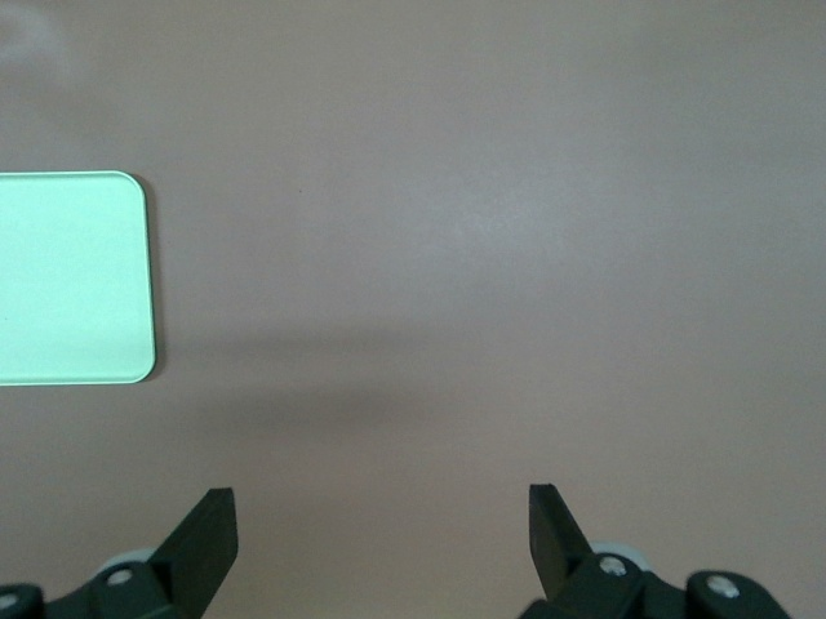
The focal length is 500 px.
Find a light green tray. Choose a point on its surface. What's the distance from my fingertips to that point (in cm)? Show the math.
Where the fingertips would meet: pixel (383, 493), depth: about 16.4 cm
Light green tray: pixel (75, 293), depth: about 62.7 cm
Forward = object depth - fingertip depth = 62.7 - 16.4 = 46.3 cm
Right of the fingertips: about -42.1 cm
Down from the fingertips: about -8.3 cm
Distance = sqrt(forward^2 + right^2 + down^2) = sqrt(46.3^2 + (-42.1)^2 + (-8.3)^2) = 63.1 cm
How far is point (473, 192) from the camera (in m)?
0.618
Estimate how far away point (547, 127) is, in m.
0.609
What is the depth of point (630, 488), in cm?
65.4
